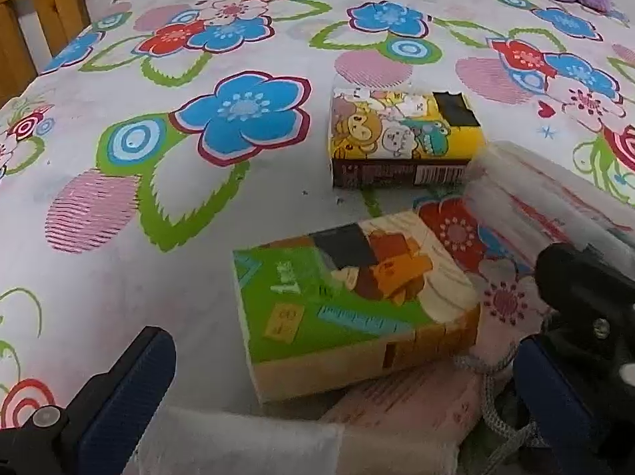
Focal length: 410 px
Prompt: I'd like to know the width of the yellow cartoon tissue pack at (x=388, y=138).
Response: about 7 cm

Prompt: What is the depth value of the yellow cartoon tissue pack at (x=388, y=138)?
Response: about 18 cm

